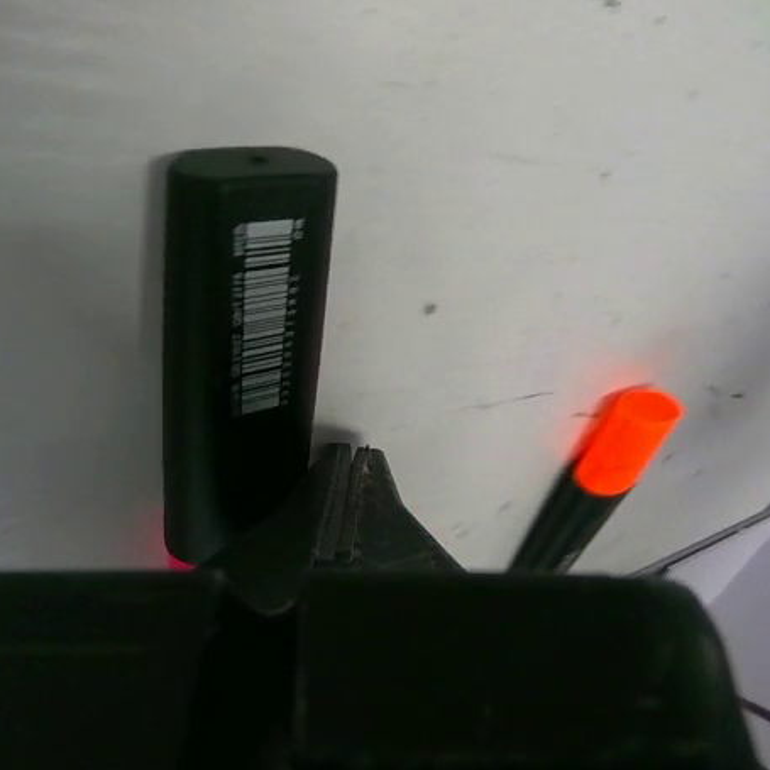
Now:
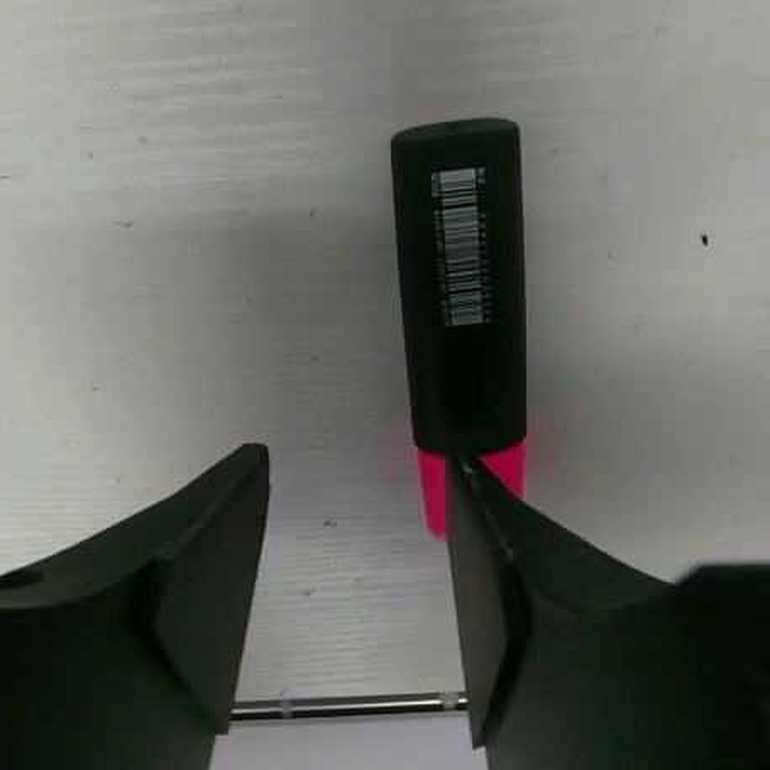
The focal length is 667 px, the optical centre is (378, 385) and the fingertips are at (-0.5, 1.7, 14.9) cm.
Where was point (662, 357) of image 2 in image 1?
[376, 424]
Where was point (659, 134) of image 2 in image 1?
[411, 198]
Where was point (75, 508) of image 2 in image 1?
out of view
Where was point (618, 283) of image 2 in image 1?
[350, 352]
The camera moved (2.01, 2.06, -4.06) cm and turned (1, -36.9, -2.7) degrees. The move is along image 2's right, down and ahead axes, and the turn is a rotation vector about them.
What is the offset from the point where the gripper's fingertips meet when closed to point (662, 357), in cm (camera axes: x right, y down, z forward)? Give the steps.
In image 1: (376, 424)
Lens distortion: small
Corrected for the turn = (376, 424) rotated by (-1, 36.9, 2.7) degrees = (873, 459)
Parallax in x = 873 - 662 = 211 px
Pixels from centre = 873 - 378 = 495 px
Depth = (focal length · move right - pixels from centre · move ahead) / parallax = (667 · 2.01 - 495 · (-4.06)) / 211 = (1340.67 - (-2009.7)) / 211 = 3350.37 / 211 = 15.9 cm
Right of the camera = (x - centre x) · depth / focal length = (662 - 378) · 15.9 / 667 = 6.8 cm
Down from the camera = (y - centre y) · depth / focal length = (357 - 385) · 15.9 / 667 = -0.7 cm
Offset = (right, down, depth) - fingertips = (6.8, -0.7, 15.9) - (-0.5, 1.7, 14.9) = (7.3, -2.4, 1.0) cm
If I closed now, would that point be between the fingertips? no
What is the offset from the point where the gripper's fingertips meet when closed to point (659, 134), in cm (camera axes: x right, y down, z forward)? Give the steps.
In image 1: (411, 198)
Lens distortion: small
Corrected for the turn = (411, 198) rotated by (-1, 36.9, 2.7) degrees = (944, 171)
Parallax in x = 944 - 659 = 285 px
Pixels from centre = 944 - 378 = 566 px
Depth = (focal length · move right - pixels from centre · move ahead) / parallax = (667 · 2.01 - 566 · (-4.06)) / 285 = (1340.67 - (-2297.96)) / 285 = 3638.63 / 285 = 12.8 cm
Right of the camera = (x - centre x) · depth / focal length = (659 - 378) · 12.8 / 667 = 5.4 cm
Down from the camera = (y - centre y) · depth / focal length = (134 - 385) · 12.8 / 667 = -4.8 cm
Offset = (right, down, depth) - fingertips = (5.4, -4.8, 12.8) - (-0.5, 1.7, 14.9) = (5.9, -6.5, -2.1) cm
If I closed now, would that point be between the fingertips? no
